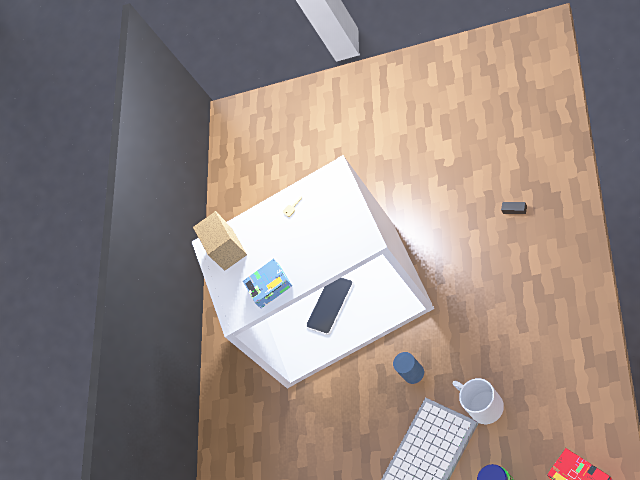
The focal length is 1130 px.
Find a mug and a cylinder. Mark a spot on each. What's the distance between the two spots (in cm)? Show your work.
Mug: at (480, 400), depth ≈ 236.8 cm
Cylinder: at (408, 367), depth ≈ 239.8 cm
Difference in the image plane ≈ 16.3 cm
Depth difference = 239.8 - 236.8 = 3.0 cm
Straight-line distance = √(difference in the image plane² + depth difference²) = √(16.3² + 3.0²) = 16.6 cm
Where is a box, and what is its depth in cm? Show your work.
Location: (267, 283)
Opposite edges: (251, 294), (283, 271)
Apparent size = √((283 - 251)² + (294 - 271)²) = 39 px
Real size ≈ 8.0 cm
Depth = focal length · real size / apparent size = 1130 · 8.0 / 39 = 231.8 cm
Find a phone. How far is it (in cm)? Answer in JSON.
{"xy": [329, 306], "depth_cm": 259.5}
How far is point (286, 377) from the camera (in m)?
2.545
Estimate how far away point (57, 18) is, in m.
4.761
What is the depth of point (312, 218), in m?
2.366
